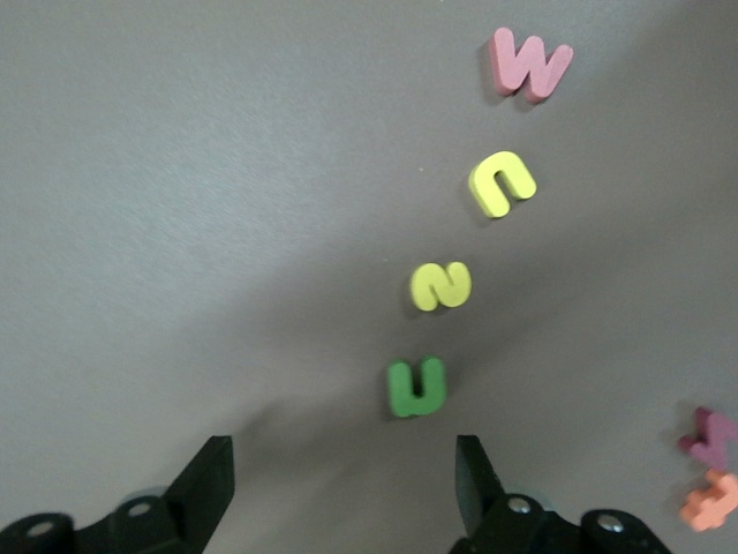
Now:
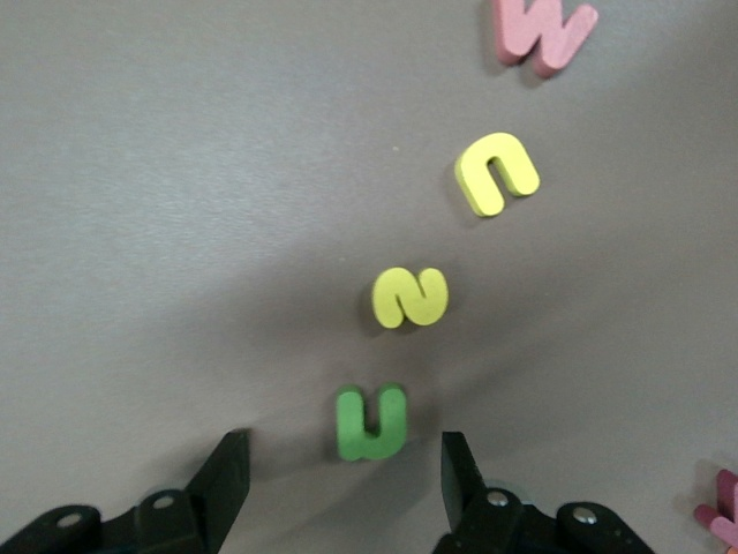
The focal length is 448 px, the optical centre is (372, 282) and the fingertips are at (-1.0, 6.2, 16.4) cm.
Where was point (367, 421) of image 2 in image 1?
[414, 386]
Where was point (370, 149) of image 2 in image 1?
[401, 171]
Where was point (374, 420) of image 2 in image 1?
[419, 384]
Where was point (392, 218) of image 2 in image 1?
[422, 224]
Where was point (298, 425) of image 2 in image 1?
[358, 392]
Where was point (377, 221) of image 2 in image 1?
[410, 227]
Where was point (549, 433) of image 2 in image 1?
[556, 387]
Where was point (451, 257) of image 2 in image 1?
[471, 252]
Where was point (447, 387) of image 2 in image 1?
[477, 353]
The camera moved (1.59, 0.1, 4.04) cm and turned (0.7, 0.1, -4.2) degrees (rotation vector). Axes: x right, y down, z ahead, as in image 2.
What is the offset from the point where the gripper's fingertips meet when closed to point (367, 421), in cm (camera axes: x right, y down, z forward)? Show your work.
Match in image 1: (414, 386)
Lens distortion: small
Without the rotation = (414, 386) rotated by (-0.7, -0.1, 4.2) degrees = (405, 395)
Disparity in x = 405 − 367 = 38 px
Pixels from centre = 405 − 372 = 33 px
Depth = (focal length × move right − pixels from centre × move ahead) ÷ disparity = (448 × 1.59 − 33 × 4.04) ÷ 38 = (712.32 − 133.32) ÷ 38 = 579 ÷ 38 = 15.2 cm
Right of the camera = (x − centre x) × depth ÷ focal length = (367 − 372) × 15.2 ÷ 448 = -0.2 cm
Down from the camera = (y − centre y) × depth ÷ focal length = (421 − 282) × 15.2 ÷ 448 = 4.7 cm
Offset = (right, down, depth) − fingertips = (-0.2, 4.7, 15.2) − (-1.0, 6.2, 16.4) = (0.8, -1.5, -1.2) cm
Between the fingers? maybe
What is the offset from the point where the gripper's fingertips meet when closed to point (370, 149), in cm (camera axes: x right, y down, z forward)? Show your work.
Match in image 1: (401, 171)
Lens distortion: small
Without the rotation = (401, 171) rotated by (-0.7, -0.1, 4.2) degrees = (408, 179)
Disparity in x = 408 − 370 = 38 px
Pixels from centre = 408 − 372 = 36 px
Depth = (focal length × move right − pixels from centre × move ahead) ÷ disparity = (448 × 1.59 − 36 × 4.04) ÷ 38 = (712.32 − 145.44) ÷ 38 = 566.88 ÷ 38 = 14.9 cm
Right of the camera = (x − centre x) × depth ÷ focal length = (370 − 372) × 14.9 ÷ 448 = -0.1 cm
Down from the camera = (y − centre y) × depth ÷ focal length = (149 − 282) × 14.9 ÷ 448 = -4.4 cm
Offset = (right, down, depth) − fingertips = (-0.1, -4.4, 14.9) − (-1.0, 6.2, 16.4) = (0.9, -10.6, -1.5) cm
Between the fingers? no
